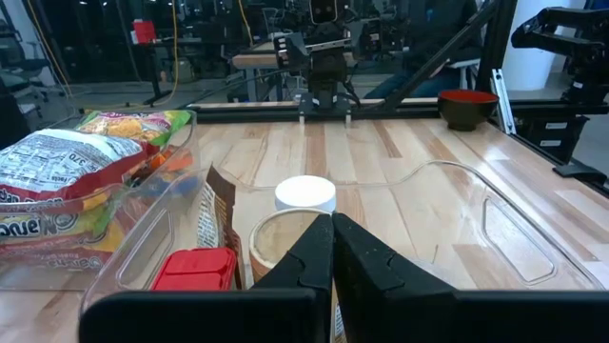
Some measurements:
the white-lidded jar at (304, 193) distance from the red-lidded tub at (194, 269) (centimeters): 9.0
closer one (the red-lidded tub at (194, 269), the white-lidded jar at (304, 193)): red-lidded tub
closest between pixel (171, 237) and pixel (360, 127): pixel (171, 237)
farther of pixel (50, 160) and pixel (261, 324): pixel (50, 160)
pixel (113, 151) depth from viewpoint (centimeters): 29.8
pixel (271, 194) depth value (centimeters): 44.8
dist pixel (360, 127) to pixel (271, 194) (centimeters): 32.8
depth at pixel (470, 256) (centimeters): 32.2
